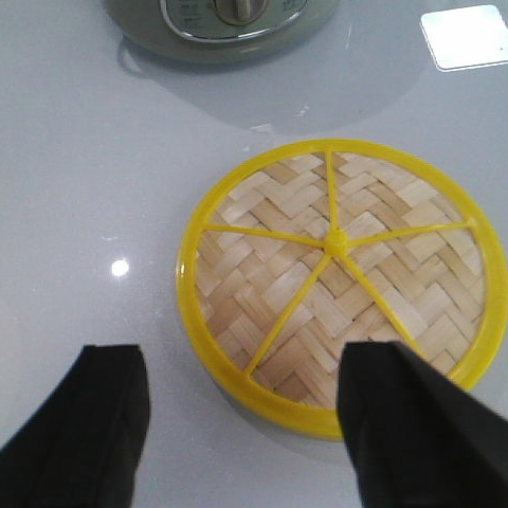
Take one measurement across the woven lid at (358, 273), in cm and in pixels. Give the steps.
Physical size ~ 21.6 cm
Opposite edges: (191, 338), (488, 223)
Apparent size = sqrt((488 - 191)**2 + (338 - 223)**2) = 318 px
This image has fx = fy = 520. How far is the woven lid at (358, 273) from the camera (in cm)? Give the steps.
Distance = focal length * physical size / apparent size = 520 * 21.6 / 318 = 35.3 cm
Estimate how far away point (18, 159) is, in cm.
46.0
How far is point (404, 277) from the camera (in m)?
0.330
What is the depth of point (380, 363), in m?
0.098
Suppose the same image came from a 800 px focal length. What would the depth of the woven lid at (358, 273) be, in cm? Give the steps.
Distance = focal length * physical size / apparent size = 800 * 21.6 / 318 = 54.3 cm
